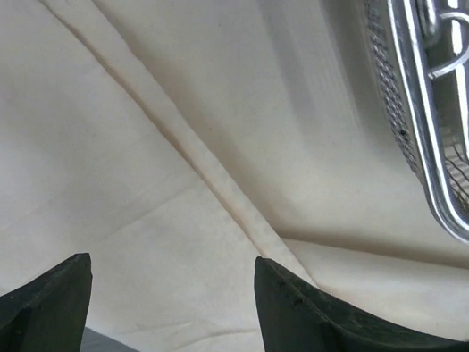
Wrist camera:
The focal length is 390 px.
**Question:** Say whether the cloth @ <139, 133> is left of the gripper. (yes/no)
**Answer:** Yes

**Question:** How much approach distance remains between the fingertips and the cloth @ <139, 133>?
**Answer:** Still 8.3 cm.

